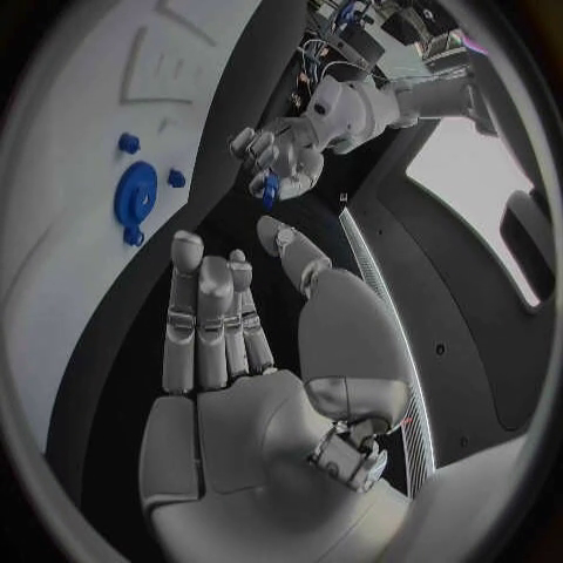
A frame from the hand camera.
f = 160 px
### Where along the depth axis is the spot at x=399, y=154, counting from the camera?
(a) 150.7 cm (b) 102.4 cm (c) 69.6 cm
a

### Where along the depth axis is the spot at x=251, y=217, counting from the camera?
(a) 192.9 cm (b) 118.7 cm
b

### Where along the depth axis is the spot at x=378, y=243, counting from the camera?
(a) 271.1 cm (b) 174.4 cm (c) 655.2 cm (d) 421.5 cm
b

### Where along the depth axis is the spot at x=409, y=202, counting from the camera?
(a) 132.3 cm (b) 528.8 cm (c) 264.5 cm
a

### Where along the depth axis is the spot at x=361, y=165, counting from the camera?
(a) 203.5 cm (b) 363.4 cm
a

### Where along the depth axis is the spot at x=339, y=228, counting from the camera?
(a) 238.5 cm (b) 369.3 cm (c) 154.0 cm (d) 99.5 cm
a

